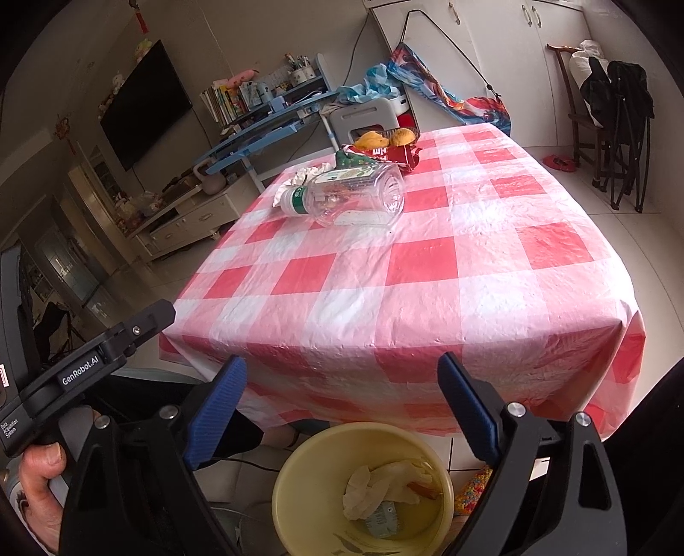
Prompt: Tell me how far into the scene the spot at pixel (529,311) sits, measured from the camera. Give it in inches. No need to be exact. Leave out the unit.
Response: 5

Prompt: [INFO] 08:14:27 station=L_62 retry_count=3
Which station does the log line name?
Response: The log line names station L_62.

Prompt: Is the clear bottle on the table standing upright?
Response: No, it's lying on its side.

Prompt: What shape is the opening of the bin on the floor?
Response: Round.

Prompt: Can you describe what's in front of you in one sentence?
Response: I see a room with a checked cloth over a table holding a clear bottle lying on its side and a red snack packet, with a yellowish bin below and a wall-mounted TV in the background.

